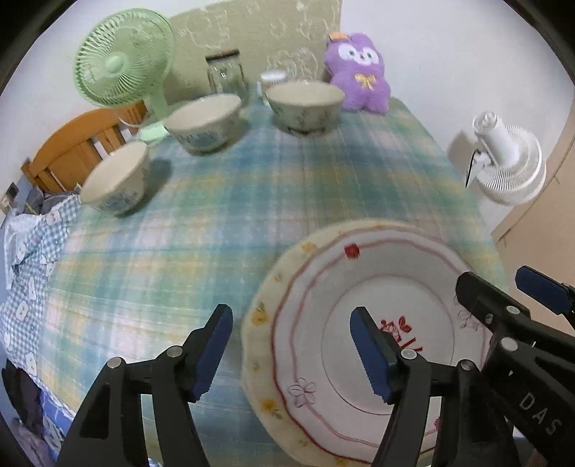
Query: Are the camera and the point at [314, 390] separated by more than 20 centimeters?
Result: No
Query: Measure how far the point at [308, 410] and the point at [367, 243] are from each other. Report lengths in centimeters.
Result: About 12.7 centimeters
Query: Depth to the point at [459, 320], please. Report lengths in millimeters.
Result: About 137 millimeters
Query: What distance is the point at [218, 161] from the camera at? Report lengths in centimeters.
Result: About 30.3 centimeters
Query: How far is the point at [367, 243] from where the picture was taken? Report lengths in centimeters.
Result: About 16.5 centimeters
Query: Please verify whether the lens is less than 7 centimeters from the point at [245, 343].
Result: No
